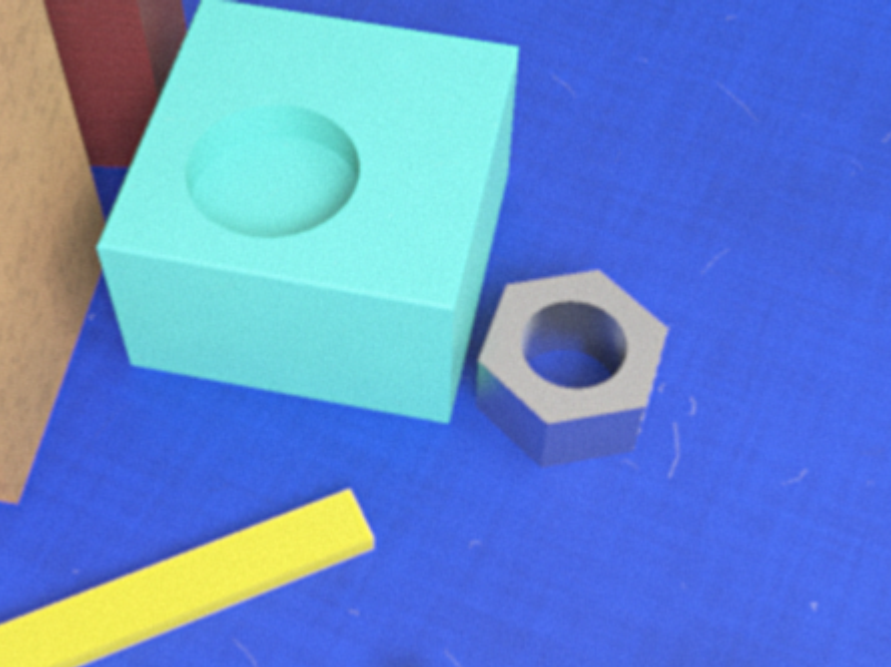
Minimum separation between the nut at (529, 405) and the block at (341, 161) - 0.5 centimetres
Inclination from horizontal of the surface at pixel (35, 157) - 90 deg
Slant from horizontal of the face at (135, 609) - 0 deg
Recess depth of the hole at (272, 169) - 0.9 centimetres
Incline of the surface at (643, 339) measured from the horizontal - 0 deg
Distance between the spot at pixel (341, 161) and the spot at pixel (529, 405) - 6.1 centimetres
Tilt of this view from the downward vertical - 35 deg
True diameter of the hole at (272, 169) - 3.3 centimetres
